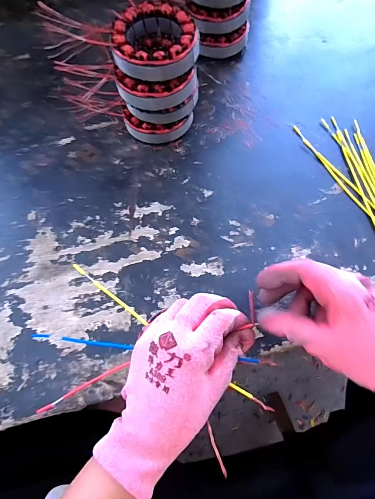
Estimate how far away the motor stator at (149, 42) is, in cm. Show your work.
Endpoints: (111, 43), (199, 43)
Actual size ≈ 9.1 cm
Size in pixels = 199 − 111 = 88 px
Focal length ≈ 320 px
Depth = focal length × actual size ÷ size in pixels = 320 × 9.1 ÷ 88 = 33.1 cm
